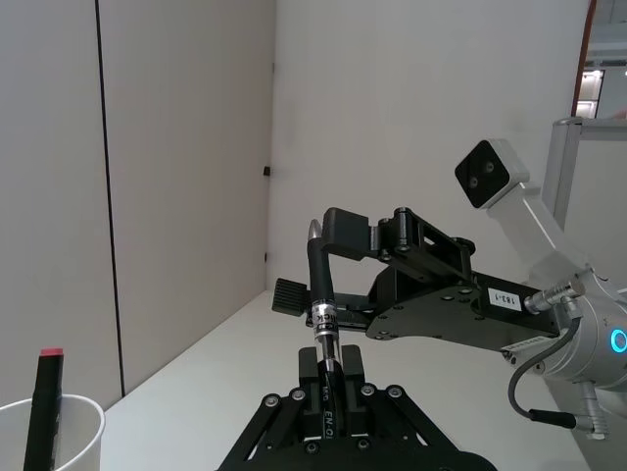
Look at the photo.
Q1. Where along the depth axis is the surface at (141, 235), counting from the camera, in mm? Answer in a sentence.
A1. The surface at (141, 235) sits about 458mm away.

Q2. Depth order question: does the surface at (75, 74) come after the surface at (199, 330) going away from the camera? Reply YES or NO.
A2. NO

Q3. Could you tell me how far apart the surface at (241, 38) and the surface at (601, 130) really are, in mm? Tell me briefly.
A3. Roughly 556mm.

